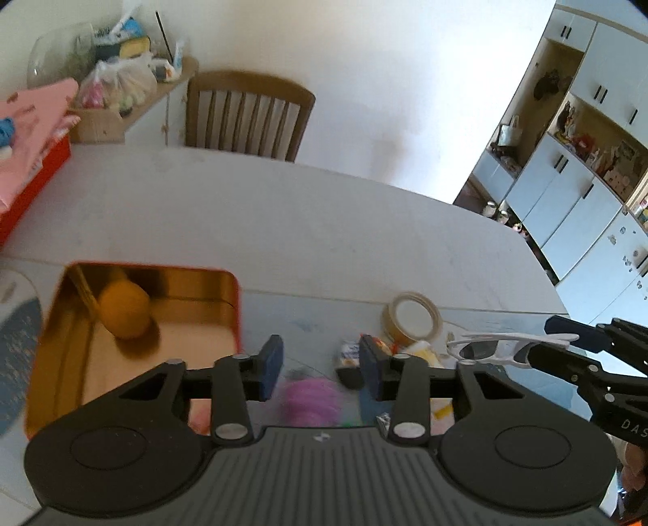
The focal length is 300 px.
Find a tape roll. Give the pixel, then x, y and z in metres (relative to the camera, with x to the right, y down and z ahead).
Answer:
(413,319), at (0.113, 0.061, 0.354)

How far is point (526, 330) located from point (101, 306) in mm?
594

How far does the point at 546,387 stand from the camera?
1.167ft

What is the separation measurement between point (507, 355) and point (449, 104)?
3.962 ft

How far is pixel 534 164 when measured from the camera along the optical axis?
1994 millimetres

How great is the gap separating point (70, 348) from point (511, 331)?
0.595 metres

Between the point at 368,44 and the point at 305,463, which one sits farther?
the point at 368,44

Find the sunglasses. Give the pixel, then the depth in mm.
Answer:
(510, 348), 188 mm

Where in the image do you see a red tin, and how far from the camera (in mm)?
(190, 283), 278 mm

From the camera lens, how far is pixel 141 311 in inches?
9.24

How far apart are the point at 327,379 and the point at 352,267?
168 mm

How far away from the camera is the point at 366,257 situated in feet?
1.423

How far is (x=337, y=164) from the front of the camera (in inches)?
49.21

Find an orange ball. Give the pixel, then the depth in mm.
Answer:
(125, 309), 224 mm

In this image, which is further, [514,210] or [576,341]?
[514,210]

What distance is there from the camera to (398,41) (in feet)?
2.772

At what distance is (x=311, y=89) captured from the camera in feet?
3.239

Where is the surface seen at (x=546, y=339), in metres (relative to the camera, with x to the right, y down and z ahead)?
(0.150, 0.047, 0.156)

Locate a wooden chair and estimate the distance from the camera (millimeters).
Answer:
(246, 113), 977 millimeters

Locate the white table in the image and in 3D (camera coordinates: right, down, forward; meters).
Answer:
[283, 210], at (-0.056, -0.089, 0.452)

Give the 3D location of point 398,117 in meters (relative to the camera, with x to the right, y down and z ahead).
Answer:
(0.319, -0.618, 1.100)

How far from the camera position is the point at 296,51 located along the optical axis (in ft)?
2.847

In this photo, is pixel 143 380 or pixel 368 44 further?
pixel 368 44
